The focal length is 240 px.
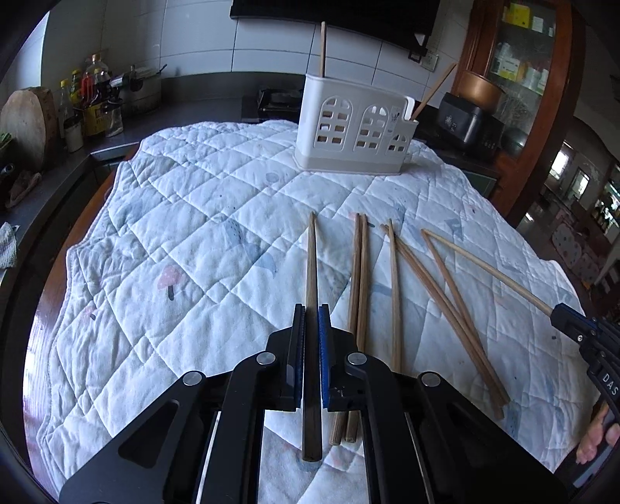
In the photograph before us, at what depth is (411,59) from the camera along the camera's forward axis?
2.744 feet

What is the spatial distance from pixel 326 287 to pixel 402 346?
0.264ft

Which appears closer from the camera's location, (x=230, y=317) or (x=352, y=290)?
(x=230, y=317)

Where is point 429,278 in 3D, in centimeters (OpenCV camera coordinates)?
(11.7, 2.8, 21.9)

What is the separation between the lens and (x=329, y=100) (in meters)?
0.272

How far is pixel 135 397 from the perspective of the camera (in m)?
0.104

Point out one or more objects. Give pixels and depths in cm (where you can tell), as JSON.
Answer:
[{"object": "white quilted cloth", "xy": [193, 240], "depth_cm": 21.3}, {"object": "wooden cabinet", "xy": [522, 58]}, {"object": "white utensil holder", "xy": [356, 135], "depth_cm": 32.0}]

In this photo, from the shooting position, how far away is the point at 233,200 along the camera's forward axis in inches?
10.47

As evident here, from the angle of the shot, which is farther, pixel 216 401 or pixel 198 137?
pixel 198 137

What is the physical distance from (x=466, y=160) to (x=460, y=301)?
82.3 cm

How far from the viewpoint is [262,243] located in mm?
225

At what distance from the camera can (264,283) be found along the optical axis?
19.3cm

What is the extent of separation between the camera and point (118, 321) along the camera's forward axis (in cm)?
13.9

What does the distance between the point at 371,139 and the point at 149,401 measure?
15.75 inches

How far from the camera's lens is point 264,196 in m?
0.279

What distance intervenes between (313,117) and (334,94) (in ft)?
0.144

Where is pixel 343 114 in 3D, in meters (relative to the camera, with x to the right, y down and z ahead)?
(0.042, -0.188, 0.290)

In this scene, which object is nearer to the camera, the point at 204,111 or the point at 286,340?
the point at 286,340
